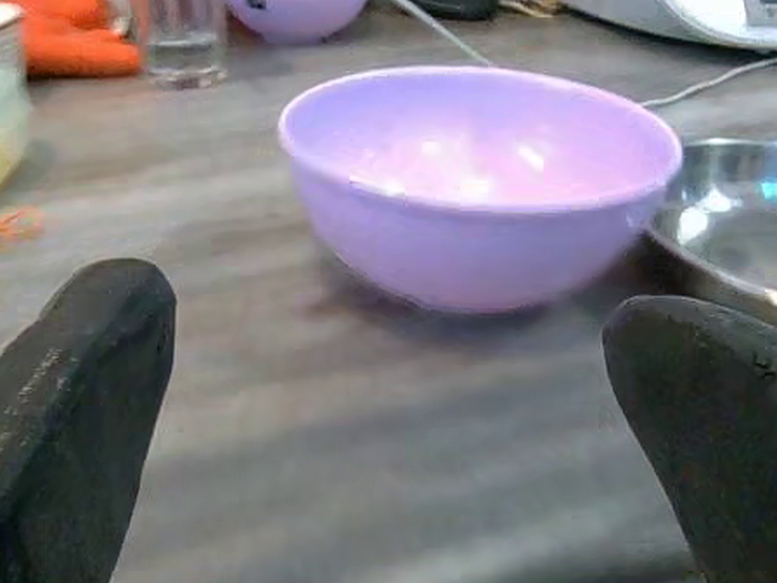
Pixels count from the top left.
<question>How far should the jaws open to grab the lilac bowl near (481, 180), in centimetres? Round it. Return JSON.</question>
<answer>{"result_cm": 12}</answer>
